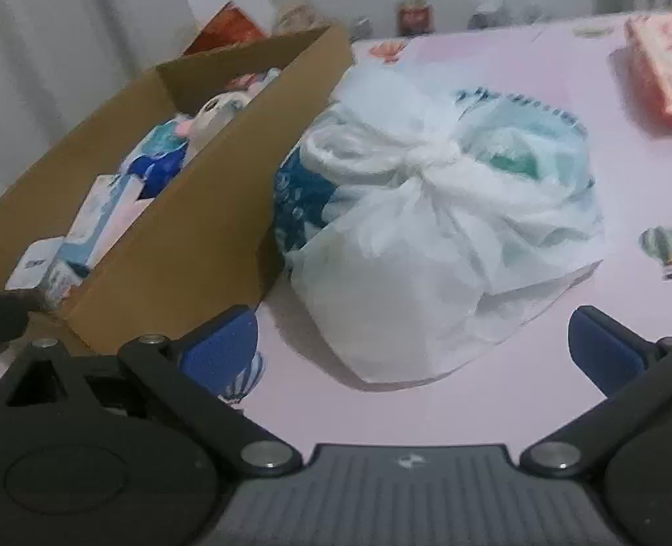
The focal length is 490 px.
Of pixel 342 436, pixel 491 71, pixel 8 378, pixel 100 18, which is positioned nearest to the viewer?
pixel 8 378

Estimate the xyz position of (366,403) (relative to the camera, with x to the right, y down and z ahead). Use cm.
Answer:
(1.5, 7.1, 26.1)

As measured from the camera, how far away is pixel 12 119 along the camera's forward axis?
3.870 ft

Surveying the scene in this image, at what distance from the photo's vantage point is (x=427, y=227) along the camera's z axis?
267mm

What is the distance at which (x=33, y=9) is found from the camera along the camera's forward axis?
1.15 metres

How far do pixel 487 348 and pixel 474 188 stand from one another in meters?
0.09

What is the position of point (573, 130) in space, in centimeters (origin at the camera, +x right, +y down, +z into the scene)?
(15.5, -9.2, 28.6)

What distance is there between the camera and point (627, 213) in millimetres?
283

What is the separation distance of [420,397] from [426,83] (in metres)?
0.21

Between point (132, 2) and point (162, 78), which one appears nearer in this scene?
point (162, 78)

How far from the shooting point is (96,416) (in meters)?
0.07

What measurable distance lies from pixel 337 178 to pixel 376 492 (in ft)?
0.78

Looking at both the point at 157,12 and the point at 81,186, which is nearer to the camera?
the point at 81,186

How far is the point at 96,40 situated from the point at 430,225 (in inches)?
63.56

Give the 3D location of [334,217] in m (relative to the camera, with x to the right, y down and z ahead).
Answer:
(-0.001, -0.031, 0.275)

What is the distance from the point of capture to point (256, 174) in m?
0.34

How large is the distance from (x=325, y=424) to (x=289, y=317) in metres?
0.09

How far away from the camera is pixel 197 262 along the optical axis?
0.973 ft

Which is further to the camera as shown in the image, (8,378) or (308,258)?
(308,258)

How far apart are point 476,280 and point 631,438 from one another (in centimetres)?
20.8

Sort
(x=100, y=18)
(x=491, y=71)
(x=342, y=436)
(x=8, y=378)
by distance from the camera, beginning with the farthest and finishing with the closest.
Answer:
1. (x=100, y=18)
2. (x=491, y=71)
3. (x=342, y=436)
4. (x=8, y=378)

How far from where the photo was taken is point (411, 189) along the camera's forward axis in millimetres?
268

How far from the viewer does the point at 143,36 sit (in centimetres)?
152.9
